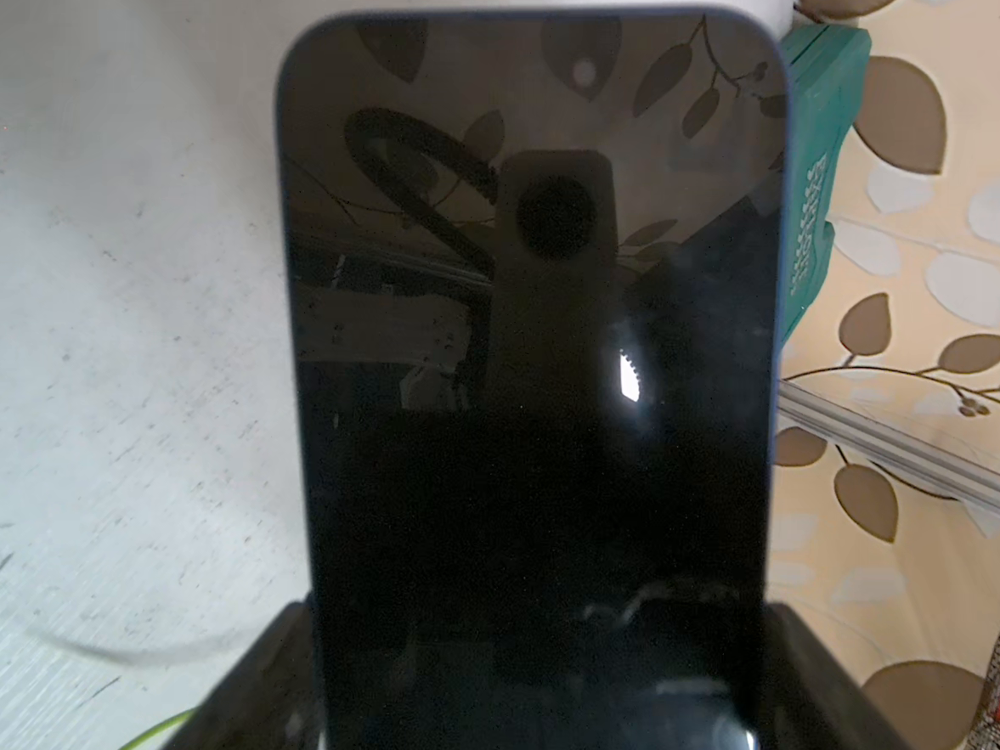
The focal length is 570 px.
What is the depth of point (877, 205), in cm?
54.9
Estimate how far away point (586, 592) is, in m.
0.091
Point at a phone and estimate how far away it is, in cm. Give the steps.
Position in the image: (533, 168)
Edge pixels: (299, 416), (772, 416)
Size in the image = 772 − 299 = 473 px
Actual size ≈ 7.1 cm
Depth = focal length × actual size / size in the image = 570 × 7.1 / 473 = 8.6 cm
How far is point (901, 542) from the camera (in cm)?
69.4
